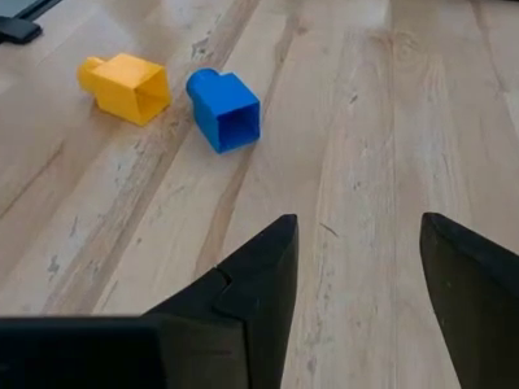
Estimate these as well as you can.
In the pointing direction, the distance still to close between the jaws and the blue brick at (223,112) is 0.151 m.
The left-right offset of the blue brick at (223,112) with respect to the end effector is 0.067 m to the left.
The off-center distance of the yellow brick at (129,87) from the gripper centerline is 0.130 m to the left.
